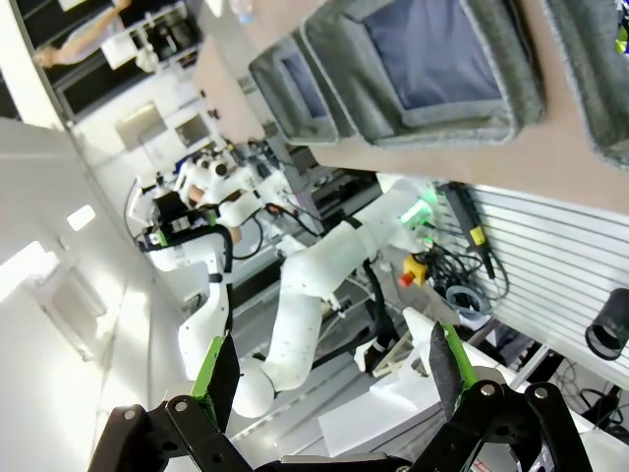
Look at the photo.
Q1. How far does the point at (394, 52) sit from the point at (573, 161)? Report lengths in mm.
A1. 284

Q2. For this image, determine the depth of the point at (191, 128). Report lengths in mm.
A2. 5751

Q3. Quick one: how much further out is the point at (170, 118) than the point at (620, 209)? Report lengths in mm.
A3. 5301

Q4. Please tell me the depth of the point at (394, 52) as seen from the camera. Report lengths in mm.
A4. 450

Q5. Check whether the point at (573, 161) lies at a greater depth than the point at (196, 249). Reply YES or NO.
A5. NO

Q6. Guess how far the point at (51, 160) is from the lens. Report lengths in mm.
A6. 3860

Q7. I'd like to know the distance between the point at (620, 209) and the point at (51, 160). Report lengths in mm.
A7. 5382

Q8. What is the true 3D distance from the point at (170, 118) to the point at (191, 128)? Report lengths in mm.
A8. 410

